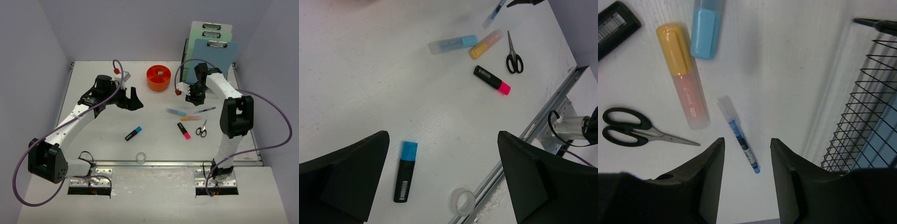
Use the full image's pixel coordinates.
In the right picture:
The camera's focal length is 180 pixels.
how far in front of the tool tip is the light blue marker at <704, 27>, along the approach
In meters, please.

0.08 m.

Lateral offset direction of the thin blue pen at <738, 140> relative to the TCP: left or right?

Left.

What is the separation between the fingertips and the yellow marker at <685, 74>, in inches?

4 in.

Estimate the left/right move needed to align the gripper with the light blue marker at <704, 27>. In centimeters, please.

Left 4 cm.

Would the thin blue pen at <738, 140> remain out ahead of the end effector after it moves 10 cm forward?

Nope.

